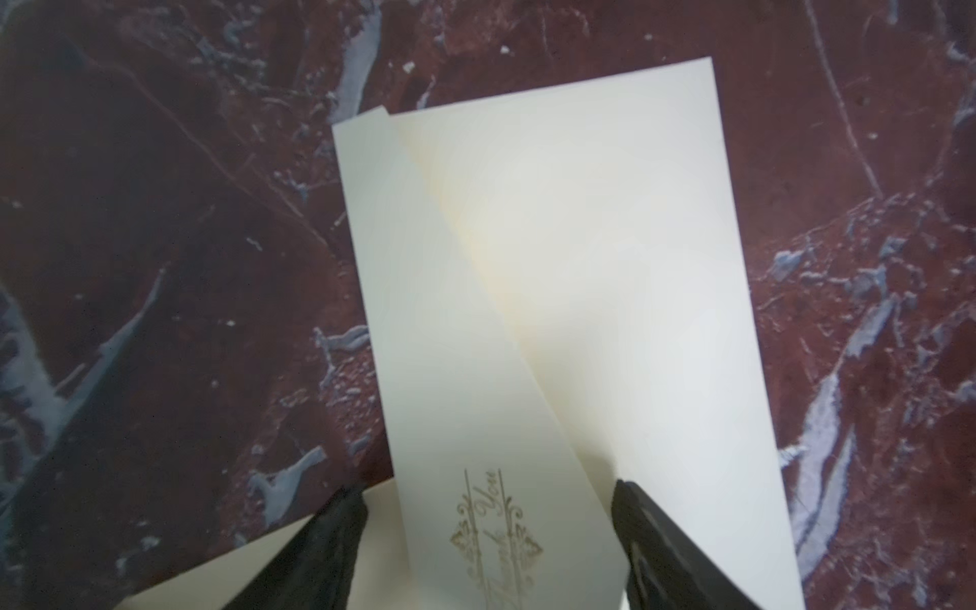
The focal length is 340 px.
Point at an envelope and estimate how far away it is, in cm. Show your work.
Position in the image: (581, 265)
Edge pixels: (381, 396), (755, 332)
Size in the image = √((755 − 381)² + (396 − 332)²) = 379 px
Real size ≈ 11.2 cm
Distance = focal length × real size / size in the image = 340 × 11.2 / 379 = 10.0 cm
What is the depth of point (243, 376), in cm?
9.8
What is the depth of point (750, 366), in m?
0.102
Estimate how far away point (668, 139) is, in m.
0.101
